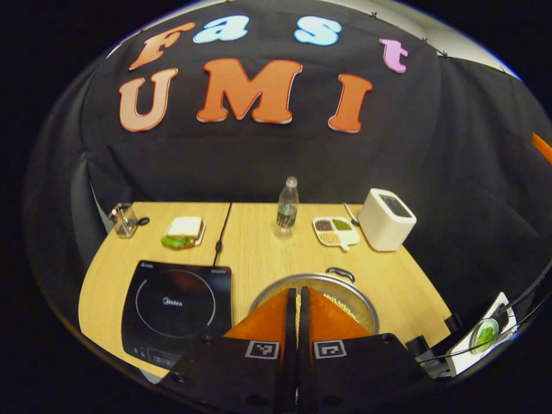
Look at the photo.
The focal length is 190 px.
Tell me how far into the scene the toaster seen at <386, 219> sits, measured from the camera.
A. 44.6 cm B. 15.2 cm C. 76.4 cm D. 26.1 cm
A
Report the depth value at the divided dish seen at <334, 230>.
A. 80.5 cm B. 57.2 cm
B
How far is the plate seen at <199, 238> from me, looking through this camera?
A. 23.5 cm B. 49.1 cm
B
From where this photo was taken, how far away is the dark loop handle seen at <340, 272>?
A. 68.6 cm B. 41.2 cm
B
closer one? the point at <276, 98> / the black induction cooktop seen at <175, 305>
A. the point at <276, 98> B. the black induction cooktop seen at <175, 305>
B
